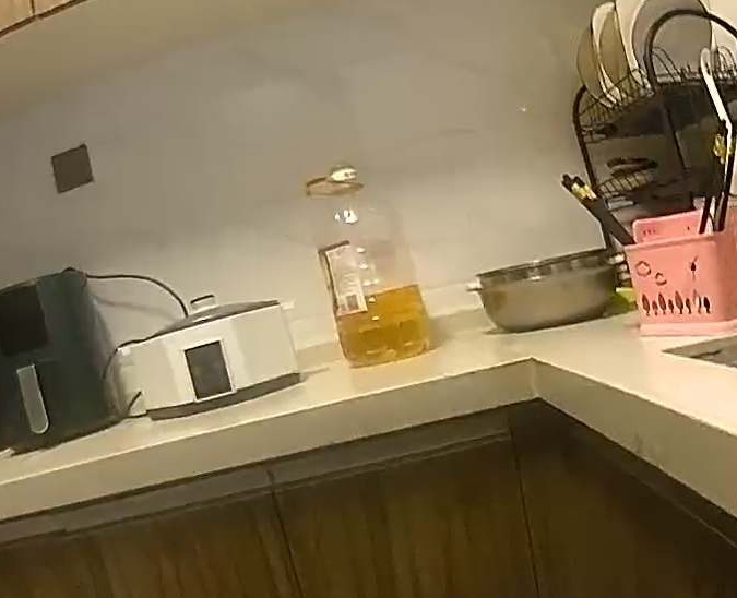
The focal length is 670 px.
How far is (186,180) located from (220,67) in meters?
0.26

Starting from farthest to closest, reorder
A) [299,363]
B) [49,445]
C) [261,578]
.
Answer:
1. [299,363]
2. [49,445]
3. [261,578]

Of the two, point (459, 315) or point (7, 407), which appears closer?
point (7, 407)

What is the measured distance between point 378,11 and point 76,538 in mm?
1149

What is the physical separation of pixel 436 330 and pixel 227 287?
1.365 ft

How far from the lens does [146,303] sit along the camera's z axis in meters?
1.31

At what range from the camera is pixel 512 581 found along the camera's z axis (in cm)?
78.0

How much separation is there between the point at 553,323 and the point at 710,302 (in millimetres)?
442

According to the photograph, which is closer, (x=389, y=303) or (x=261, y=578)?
(x=261, y=578)

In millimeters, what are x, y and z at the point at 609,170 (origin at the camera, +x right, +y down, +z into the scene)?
(489, -279, 1313)

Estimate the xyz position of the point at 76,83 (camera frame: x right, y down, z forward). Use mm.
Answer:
(-607, -495, 1320)

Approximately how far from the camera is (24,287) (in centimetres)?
110.4

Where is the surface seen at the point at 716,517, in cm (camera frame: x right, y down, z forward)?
(23.4, 13.2, 38.8)

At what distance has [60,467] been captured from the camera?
2.538ft

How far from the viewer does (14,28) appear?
0.99m

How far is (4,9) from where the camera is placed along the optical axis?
0.98m

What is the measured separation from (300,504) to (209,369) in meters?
0.31

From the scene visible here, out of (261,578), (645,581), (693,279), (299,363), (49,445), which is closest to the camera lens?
(645,581)

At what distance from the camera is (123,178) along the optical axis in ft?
4.38

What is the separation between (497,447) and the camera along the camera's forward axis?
0.78 metres

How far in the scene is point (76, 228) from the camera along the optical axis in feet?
4.36

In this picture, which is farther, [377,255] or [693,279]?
[377,255]

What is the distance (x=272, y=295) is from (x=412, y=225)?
307mm
